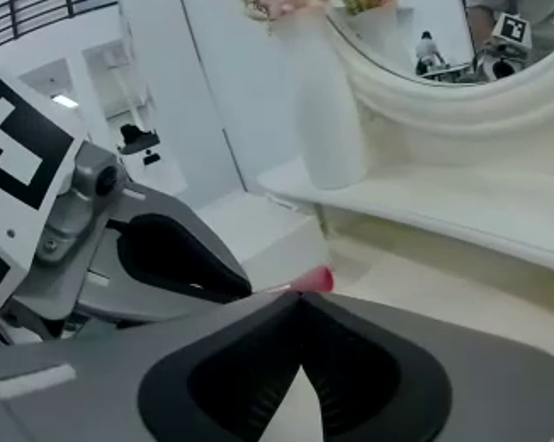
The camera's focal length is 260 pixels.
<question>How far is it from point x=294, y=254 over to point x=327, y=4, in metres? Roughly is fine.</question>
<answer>~0.31 metres</answer>
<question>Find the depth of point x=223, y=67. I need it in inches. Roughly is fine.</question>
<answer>~32 inches</answer>
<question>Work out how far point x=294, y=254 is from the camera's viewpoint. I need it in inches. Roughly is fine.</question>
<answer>~12 inches</answer>
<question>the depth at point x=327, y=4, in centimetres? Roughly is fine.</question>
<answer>~24 centimetres</answer>
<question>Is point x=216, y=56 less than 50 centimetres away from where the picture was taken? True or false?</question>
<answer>False</answer>
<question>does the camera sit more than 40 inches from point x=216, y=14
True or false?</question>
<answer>False</answer>
